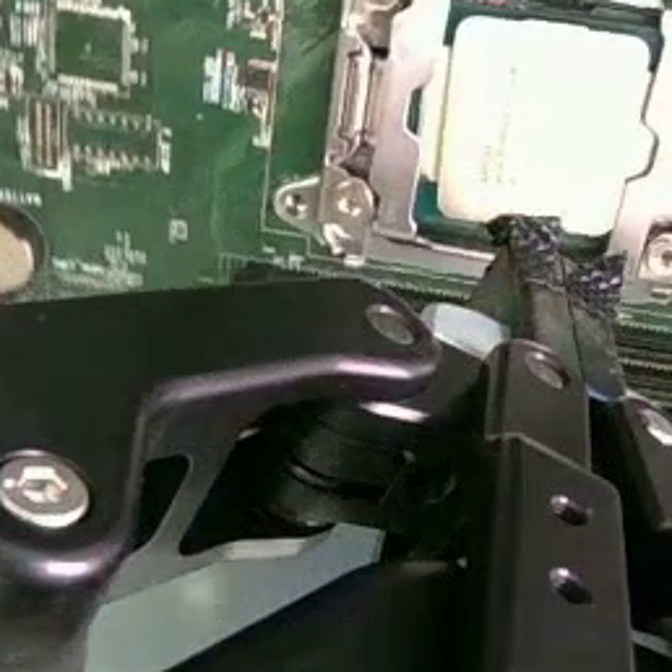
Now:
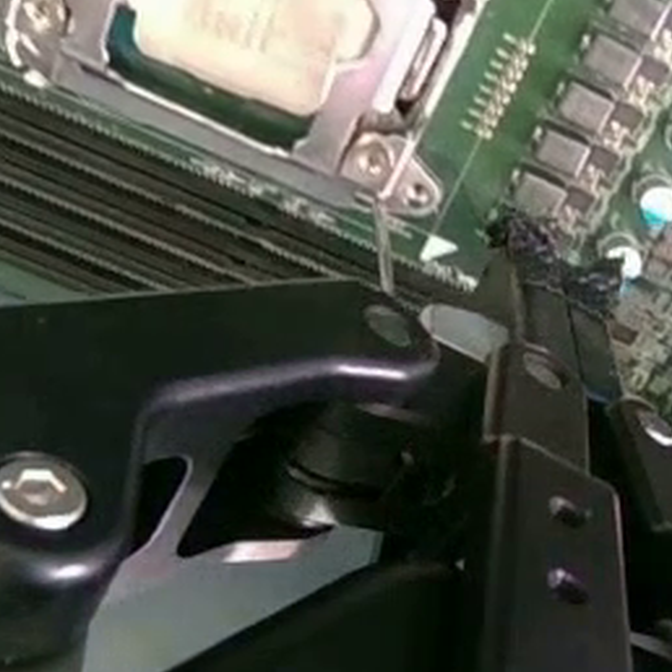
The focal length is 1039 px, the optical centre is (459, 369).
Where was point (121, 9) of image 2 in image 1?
[422, 183]
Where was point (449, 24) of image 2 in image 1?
out of view
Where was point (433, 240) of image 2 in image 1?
out of view
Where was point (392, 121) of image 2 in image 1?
out of view
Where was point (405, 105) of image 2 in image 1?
out of view
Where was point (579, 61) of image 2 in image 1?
out of view
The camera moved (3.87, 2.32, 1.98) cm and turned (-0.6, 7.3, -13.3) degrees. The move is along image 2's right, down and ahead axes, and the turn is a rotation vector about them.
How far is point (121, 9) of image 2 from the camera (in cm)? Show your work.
In image 1: (422, 183)
Lens distortion: small
Corrected for the turn = (422, 183) rotated by (0.6, -7.3, 13.3) degrees = (335, 151)
Shift in x = 335 - 121 = 214 px
Pixels from centre = 335 - 459 = -124 px
Depth = (focal length * move right - pixels from centre * move ahead) / shift = (1039 * 3.87 - (-124) * 1.98) / 214 = (4020.93 - (-245.52)) / 214 = 4266.45 / 214 = 19.9 cm
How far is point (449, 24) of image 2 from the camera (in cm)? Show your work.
In image 1: out of view, so can't triangulate
Estimated depth: about 20.0 cm
